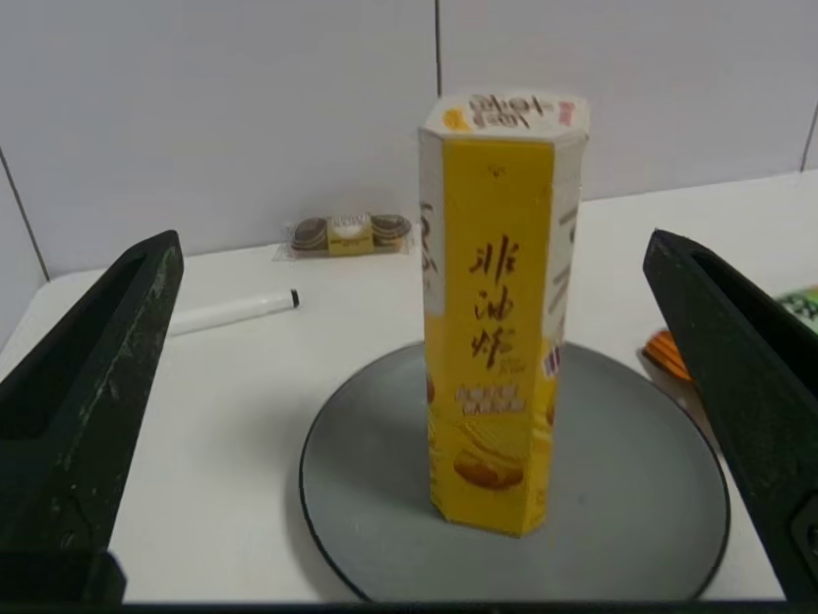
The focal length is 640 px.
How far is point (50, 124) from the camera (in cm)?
56.3
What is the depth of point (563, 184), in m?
0.220
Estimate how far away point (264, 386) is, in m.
0.454
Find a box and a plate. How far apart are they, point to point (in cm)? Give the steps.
Box: pixel (498, 320), depth ≈ 25.2 cm
Plate: pixel (648, 496), depth ≈ 32.9 cm
Offset across the image ≈ 13.9 cm
Depth offset = 32.9 − 25.2 = 7.7 cm
Distance = √(offset across the image² + depth offset²) = √(13.9² + 7.7²) = 15.9 cm
